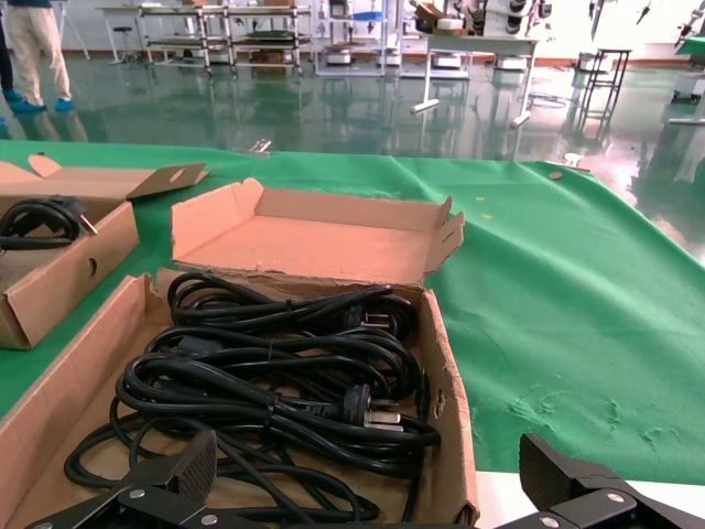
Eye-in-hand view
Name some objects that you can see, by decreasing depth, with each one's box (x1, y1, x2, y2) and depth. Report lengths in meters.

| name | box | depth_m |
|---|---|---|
| brown cardboard box | [251, 51, 284, 64] | 4.033 |
| metal shelf cart | [312, 0, 389, 76] | 3.871 |
| metal shelf cart | [139, 6, 235, 75] | 3.831 |
| metal shelf cart | [227, 7, 312, 74] | 3.797 |
| brown cardboard box | [0, 180, 478, 529] | 0.449 |
| green-topped workbench | [0, 141, 705, 484] | 0.375 |
| black power cable | [0, 195, 95, 250] | 0.364 |
| brown cardboard box | [0, 155, 205, 348] | 0.337 |
| black power cable | [65, 273, 441, 525] | 0.291 |

